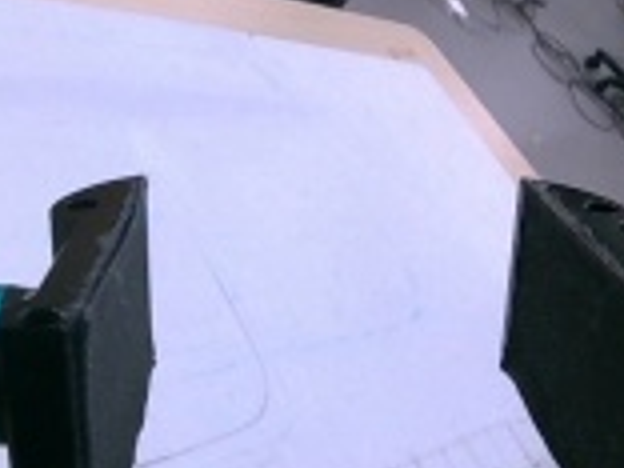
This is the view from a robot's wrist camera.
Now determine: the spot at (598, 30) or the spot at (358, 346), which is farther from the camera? spot at (598, 30)
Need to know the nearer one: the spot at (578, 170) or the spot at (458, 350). spot at (458, 350)
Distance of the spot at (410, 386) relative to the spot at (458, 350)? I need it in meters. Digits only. 0.05
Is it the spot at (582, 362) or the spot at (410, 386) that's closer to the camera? spot at (582, 362)
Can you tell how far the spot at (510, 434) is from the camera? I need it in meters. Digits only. 0.42
